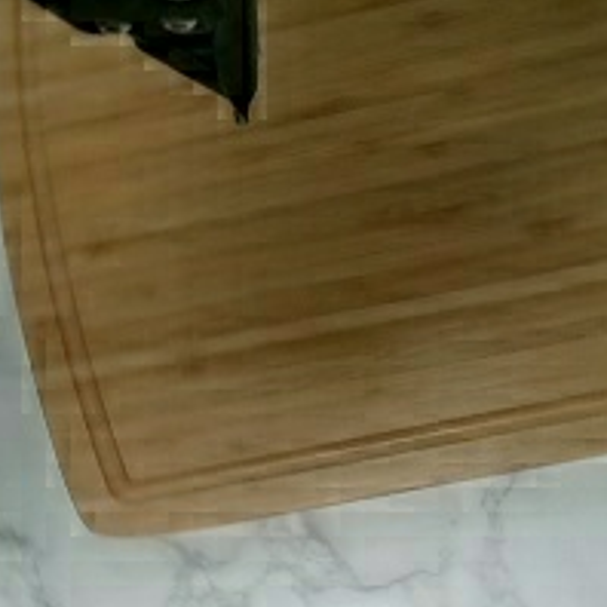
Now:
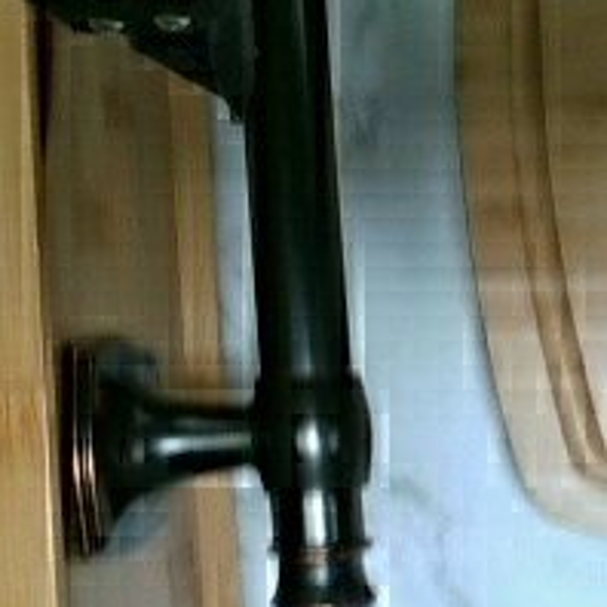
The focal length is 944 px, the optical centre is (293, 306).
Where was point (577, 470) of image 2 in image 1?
[111, 493]
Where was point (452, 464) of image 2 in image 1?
[38, 511]
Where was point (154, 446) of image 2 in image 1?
out of view
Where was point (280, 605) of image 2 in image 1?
out of view
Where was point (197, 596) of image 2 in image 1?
out of view
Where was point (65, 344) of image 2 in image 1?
out of view
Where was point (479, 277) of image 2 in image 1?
[34, 372]
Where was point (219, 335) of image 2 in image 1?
out of view
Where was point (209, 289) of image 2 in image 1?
out of view
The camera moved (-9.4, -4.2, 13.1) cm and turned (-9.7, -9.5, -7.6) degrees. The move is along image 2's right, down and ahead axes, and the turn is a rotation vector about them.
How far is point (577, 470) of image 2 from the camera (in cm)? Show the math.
Match in image 1: (111, 493)
Lens distortion: small
Without the rotation = (111, 493) rotated by (9.7, 9.5, 7.6) degrees = (260, 314)
Shift in x = 260 - 577 = -317 px
Pixels from centre = 260 - 293 = -33 px
Depth = (focal length * move right - pixels from centre * move ahead) / shift = (944 * (-9.4) - (-33) * 13.1) / (-317) = (-8873.6 - (-432.3)) / (-317) = -8441.3 / (-317) = 26.6 cm
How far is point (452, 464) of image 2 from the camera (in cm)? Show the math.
Match in image 1: (38, 511)
Lens distortion: small
Without the rotation = (38, 511) rotated by (9.7, 9.5, 7.6) degrees = (190, 321)
Shift in x = 190 - 452 = -262 px
Pixels from centre = 190 - 293 = -103 px
Depth = (focal length * move right - pixels from centre * move ahead) / shift = (944 * (-9.4) - (-103) * 13.1) / (-262) = (-8873.6 - (-1349.3)) / (-262) = -7524.3 / (-262) = 28.7 cm
